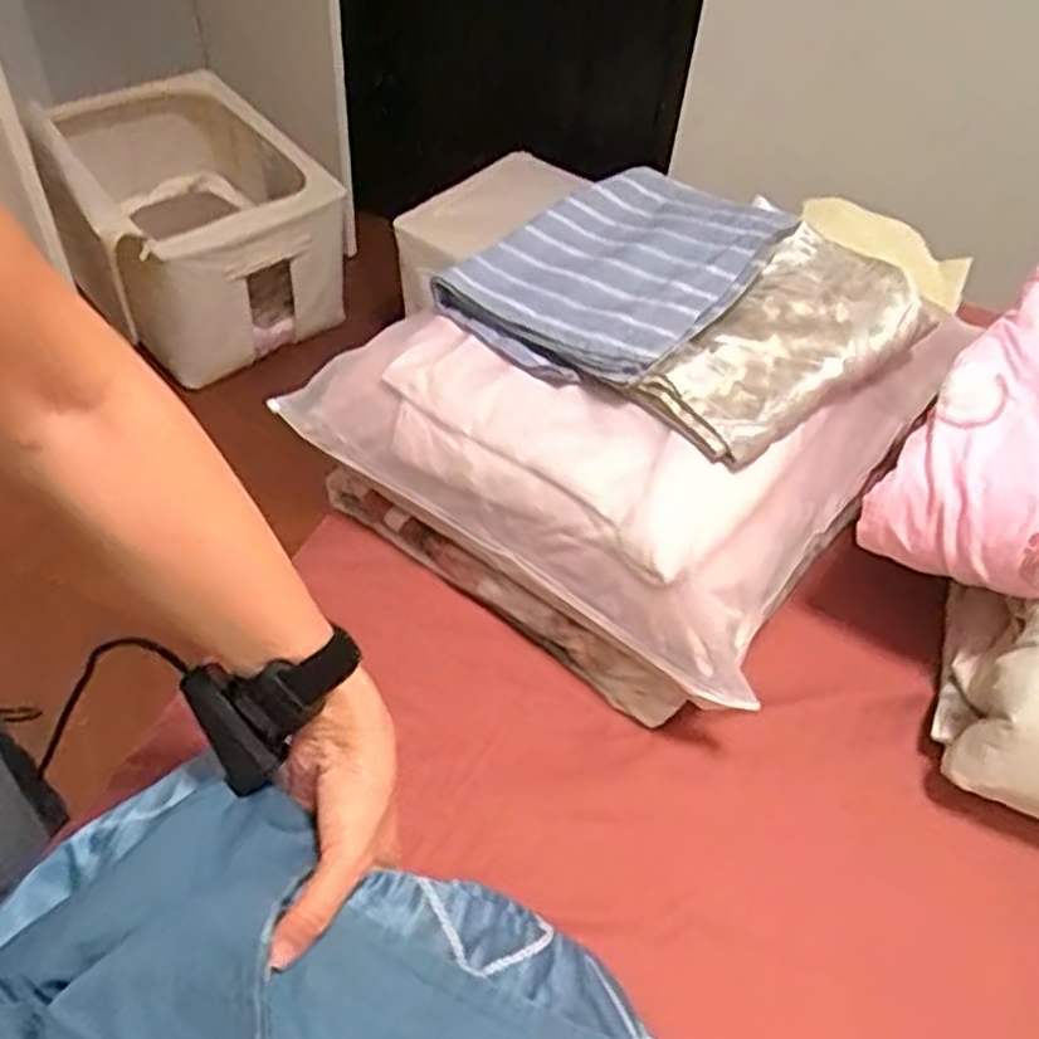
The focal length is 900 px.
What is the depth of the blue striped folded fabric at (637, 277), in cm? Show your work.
Opposite edges: (522, 368), (784, 211)
Physical size ≈ 26.1 cm
Size in pixels = √((784 − 522)² + (368 − 211)²) = 305 px
Depth = focal length × physical size / size in pixels = 900 × 26.1 / 305 = 77.0 cm
